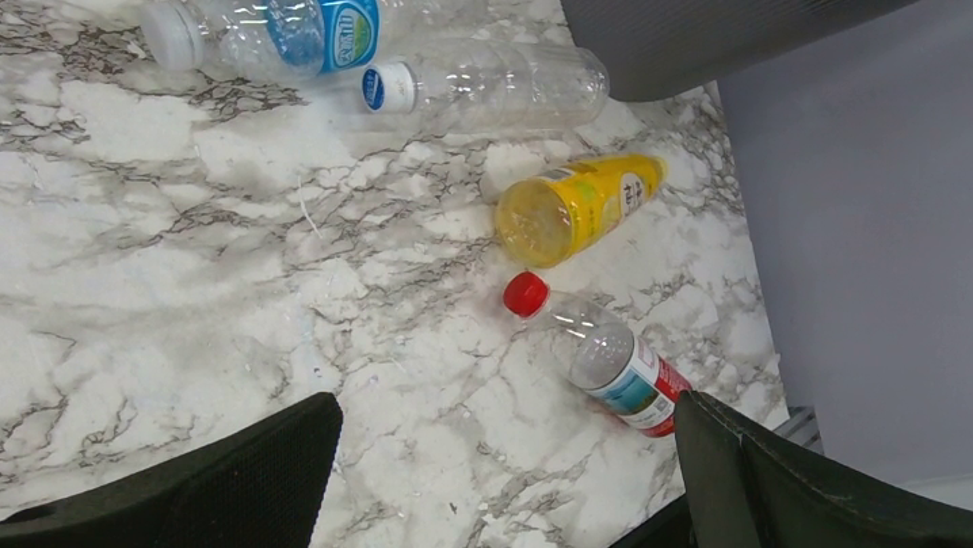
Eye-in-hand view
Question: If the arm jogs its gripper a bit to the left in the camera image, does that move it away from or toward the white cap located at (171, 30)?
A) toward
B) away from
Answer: A)

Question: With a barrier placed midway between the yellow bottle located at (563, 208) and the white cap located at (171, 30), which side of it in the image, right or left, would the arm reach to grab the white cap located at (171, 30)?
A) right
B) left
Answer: B)

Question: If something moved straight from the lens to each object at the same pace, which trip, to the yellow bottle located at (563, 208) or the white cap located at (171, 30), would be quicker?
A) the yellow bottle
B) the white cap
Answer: B)

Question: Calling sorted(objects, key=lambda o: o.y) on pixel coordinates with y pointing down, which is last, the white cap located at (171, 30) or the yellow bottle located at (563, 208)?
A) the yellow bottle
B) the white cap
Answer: A)

